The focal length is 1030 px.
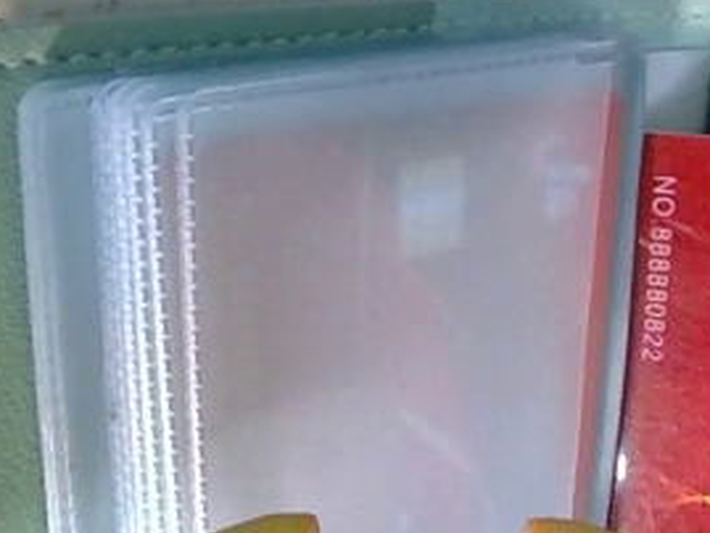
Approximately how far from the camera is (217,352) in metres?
0.113

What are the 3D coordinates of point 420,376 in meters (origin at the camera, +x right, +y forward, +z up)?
(0.008, 0.127, -0.013)

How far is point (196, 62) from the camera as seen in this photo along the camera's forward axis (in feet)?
0.343

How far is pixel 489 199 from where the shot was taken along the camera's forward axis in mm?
125

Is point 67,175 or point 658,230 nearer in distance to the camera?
point 67,175

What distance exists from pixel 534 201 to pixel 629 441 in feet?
0.133

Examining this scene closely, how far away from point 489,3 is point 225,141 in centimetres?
3.7

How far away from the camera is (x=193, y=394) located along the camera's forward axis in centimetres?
11.4

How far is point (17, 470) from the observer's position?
0.111 m

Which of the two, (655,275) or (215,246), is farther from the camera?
(655,275)

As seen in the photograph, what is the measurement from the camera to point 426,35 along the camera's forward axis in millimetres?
117

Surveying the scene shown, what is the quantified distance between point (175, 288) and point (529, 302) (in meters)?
0.048

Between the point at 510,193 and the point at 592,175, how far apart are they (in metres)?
0.013

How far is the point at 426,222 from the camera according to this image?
4.77 inches

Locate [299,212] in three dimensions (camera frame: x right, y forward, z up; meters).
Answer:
(-0.006, 0.112, 0.006)

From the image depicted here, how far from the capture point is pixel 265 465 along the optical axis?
4.74 inches

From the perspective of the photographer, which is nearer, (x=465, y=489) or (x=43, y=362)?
(x=43, y=362)

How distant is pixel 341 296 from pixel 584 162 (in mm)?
38

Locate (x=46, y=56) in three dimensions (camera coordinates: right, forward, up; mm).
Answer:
(-29, 98, 20)

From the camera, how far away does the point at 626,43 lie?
0.130 m
